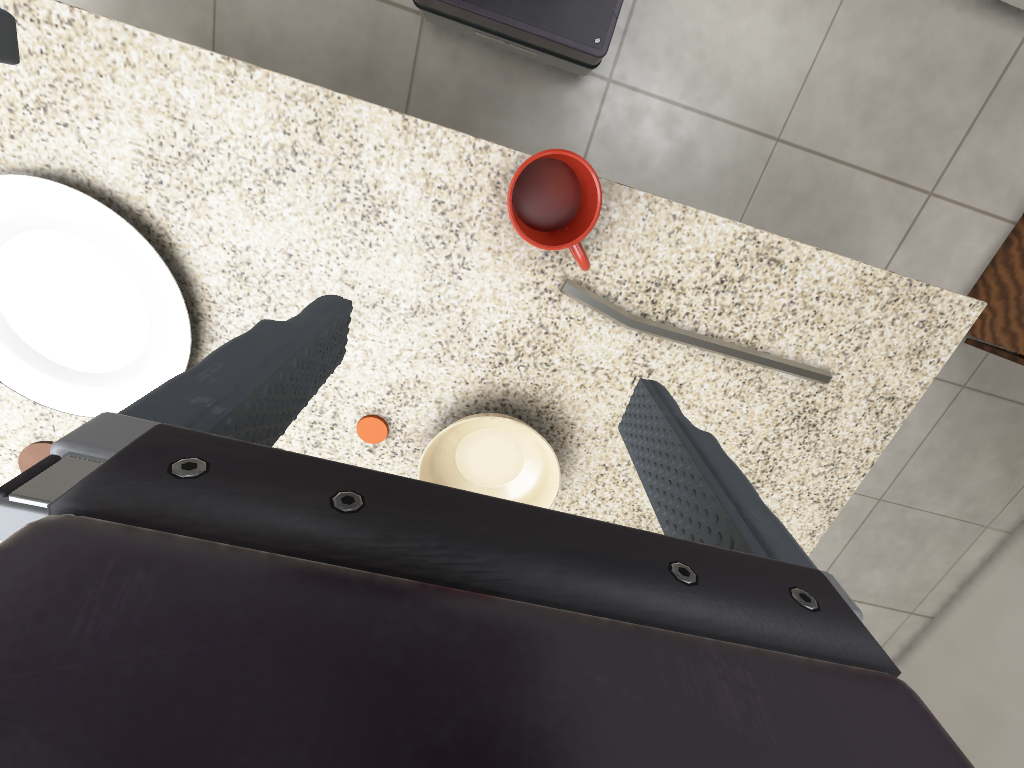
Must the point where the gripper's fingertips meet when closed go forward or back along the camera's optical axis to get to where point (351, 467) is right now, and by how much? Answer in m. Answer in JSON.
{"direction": "back", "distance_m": 0.113}

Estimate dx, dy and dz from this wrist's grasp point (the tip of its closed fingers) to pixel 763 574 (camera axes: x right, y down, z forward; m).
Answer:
(0.048, 0.037, -0.107)

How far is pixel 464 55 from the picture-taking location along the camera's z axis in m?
1.122

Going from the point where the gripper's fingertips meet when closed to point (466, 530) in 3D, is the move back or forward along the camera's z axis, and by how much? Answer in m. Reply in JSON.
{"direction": "back", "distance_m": 0.118}

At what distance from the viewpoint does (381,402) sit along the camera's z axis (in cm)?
62.2

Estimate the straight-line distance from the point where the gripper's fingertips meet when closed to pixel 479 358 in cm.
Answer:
41.6

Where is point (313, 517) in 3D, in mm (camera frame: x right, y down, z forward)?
(-25, 17, 62)

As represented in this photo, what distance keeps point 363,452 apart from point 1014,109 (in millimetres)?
1713

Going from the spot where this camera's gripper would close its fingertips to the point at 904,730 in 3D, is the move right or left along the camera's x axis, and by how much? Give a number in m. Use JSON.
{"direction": "right", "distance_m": 0.054}

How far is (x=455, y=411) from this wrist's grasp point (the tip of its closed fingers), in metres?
0.451

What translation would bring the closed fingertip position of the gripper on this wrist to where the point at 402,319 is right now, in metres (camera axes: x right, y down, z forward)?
(-0.124, -0.071, 0.391)

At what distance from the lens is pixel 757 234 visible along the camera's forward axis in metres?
0.542

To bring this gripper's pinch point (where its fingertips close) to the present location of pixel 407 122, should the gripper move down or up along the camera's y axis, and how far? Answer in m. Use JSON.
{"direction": "up", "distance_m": 0.260}

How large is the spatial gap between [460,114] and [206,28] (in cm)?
59.3

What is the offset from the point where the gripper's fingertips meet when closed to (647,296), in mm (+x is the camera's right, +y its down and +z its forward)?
(167, -97, 384)

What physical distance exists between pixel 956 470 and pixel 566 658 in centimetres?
218.6

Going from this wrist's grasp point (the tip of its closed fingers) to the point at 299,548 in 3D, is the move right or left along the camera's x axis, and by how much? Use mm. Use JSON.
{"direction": "left", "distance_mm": 18}

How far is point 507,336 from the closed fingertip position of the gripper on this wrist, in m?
0.406

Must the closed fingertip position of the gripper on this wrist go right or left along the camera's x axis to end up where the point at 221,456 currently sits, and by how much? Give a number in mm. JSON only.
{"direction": "left", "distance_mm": 33}

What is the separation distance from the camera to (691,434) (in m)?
0.149
